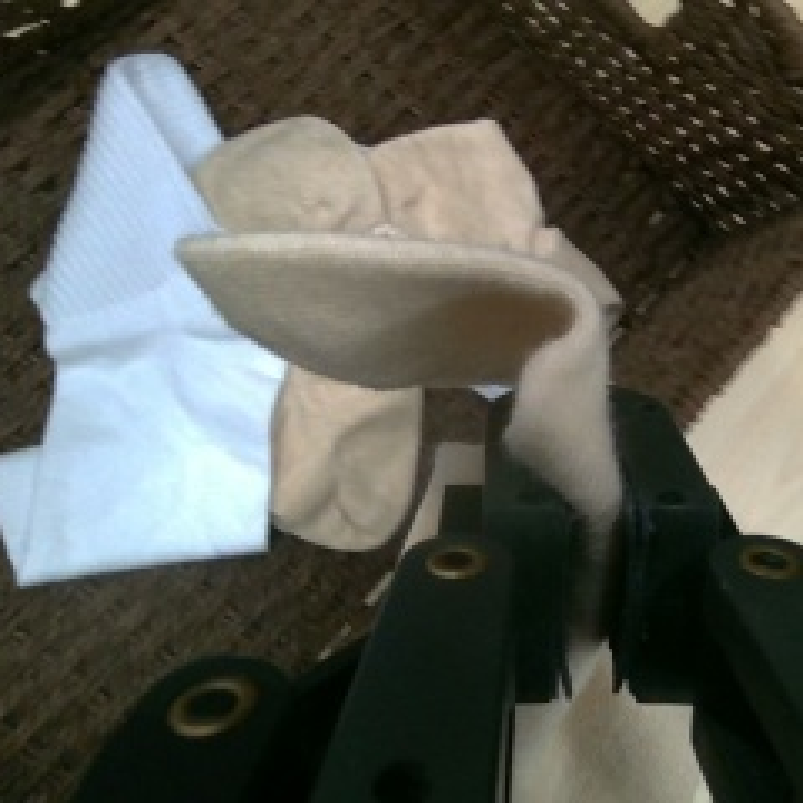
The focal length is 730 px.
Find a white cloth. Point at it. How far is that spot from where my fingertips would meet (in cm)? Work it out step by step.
Where the fingertips would meet: at (564, 450), depth ≈ 11.4 cm
White cloth: at (138, 493), depth ≈ 26.1 cm
Forward = object depth − fingertip depth = 26.1 − 11.4 = 14.7 cm
Right of the fingertips ≈ -14.1 cm
Down from the fingertips ≈ 2.6 cm
Distance = √(forward² + right² + down²) = √(14.7² + (-14.1)² + 2.6²) = 20.5 cm
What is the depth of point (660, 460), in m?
0.09
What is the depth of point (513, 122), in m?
0.33
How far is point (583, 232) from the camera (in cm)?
33.1
